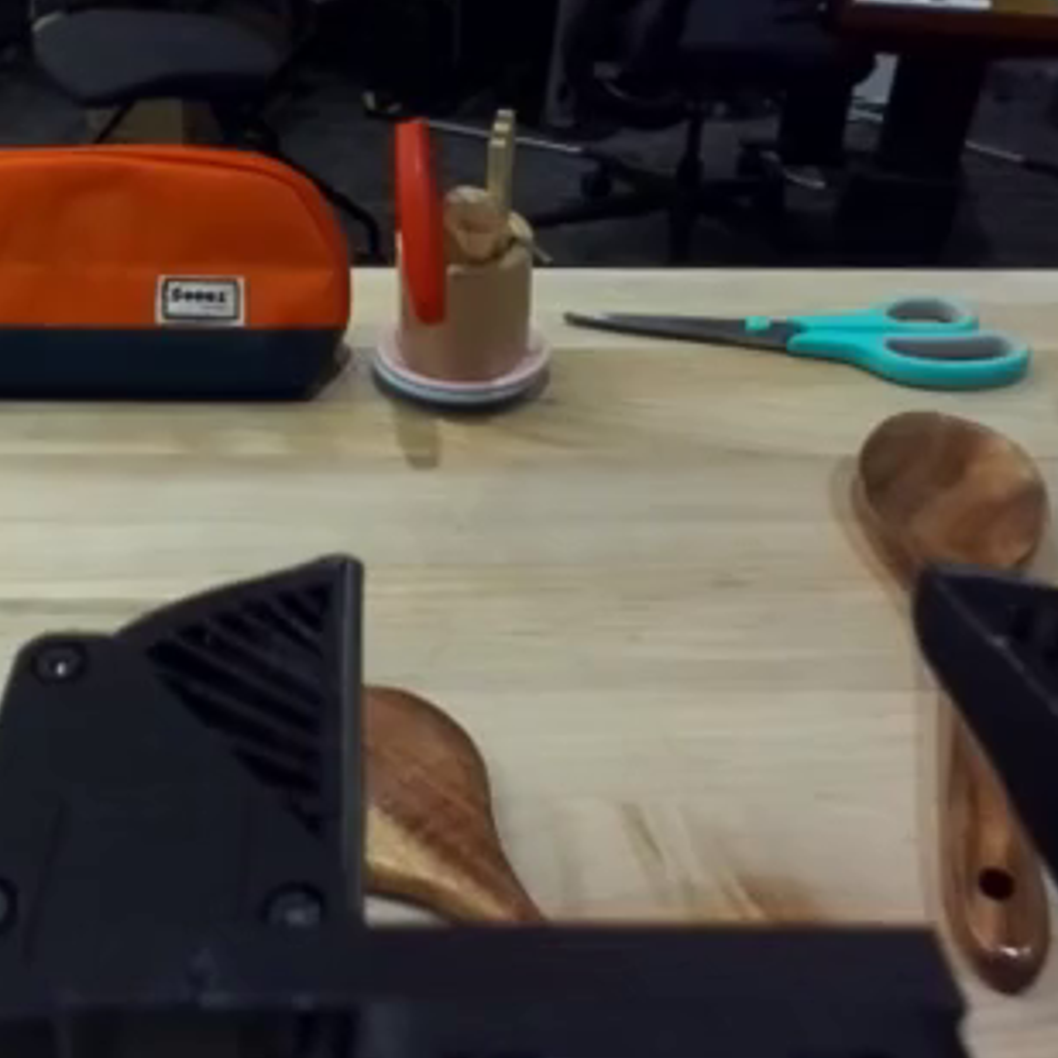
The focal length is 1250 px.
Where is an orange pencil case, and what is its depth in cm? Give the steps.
Location: (94, 273)
Opposite edges: (68, 149), (68, 396)
Apparent size = 396 - 149 = 247 px
Physical size ≈ 10.7 cm
Distance = focal length × physical size / apparent size = 1250 × 10.7 / 247 = 54.1 cm
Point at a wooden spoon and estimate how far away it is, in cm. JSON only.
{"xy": [949, 489], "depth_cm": 48.8}
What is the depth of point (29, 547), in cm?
47.4
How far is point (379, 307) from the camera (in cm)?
63.3
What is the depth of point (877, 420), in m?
0.546
